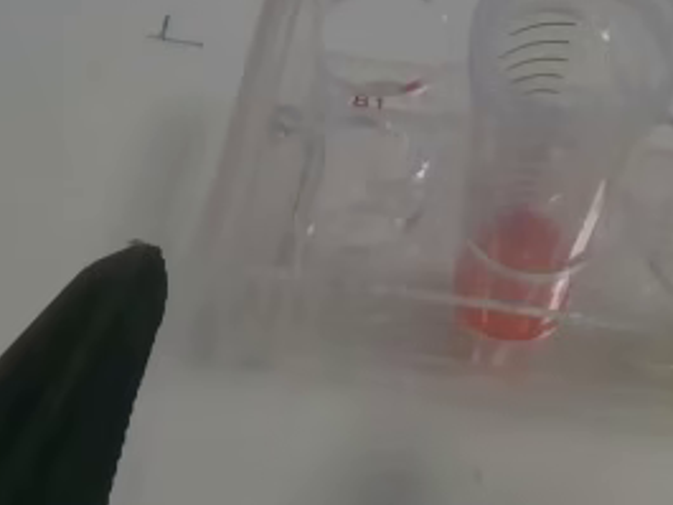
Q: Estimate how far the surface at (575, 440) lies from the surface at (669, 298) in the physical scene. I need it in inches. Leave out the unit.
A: 1.8
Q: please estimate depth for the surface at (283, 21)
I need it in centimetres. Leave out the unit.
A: 26.1
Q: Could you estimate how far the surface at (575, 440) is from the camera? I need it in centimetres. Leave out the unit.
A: 20.4
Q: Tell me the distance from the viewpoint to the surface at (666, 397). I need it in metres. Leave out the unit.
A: 0.207
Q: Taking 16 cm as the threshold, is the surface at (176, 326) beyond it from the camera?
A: Yes
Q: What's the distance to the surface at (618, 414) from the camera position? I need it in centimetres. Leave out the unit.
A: 20.6
